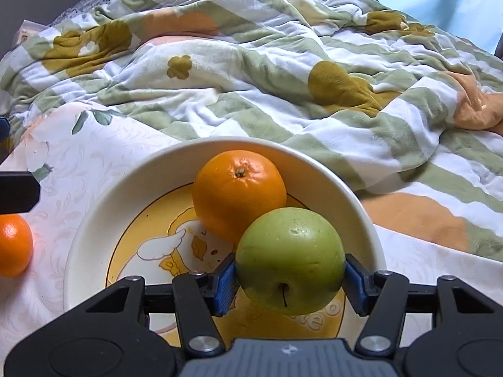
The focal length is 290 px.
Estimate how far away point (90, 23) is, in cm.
69.0
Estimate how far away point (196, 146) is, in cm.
20.1
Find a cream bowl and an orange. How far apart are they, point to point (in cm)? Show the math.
Cream bowl: at (89, 231), depth ≈ 16.2 cm
Orange: at (240, 193), depth ≈ 16.1 cm
Gap in the image plane ≈ 11.1 cm
Depth gap = 16.2 − 16.1 = 0.1 cm
Total distance = √(gap in the image plane² + depth gap²) = √(11.1² + 0.1²) = 11.1 cm
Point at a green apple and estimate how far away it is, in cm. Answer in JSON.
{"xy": [290, 259], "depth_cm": 11.0}
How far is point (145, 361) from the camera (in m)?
0.046
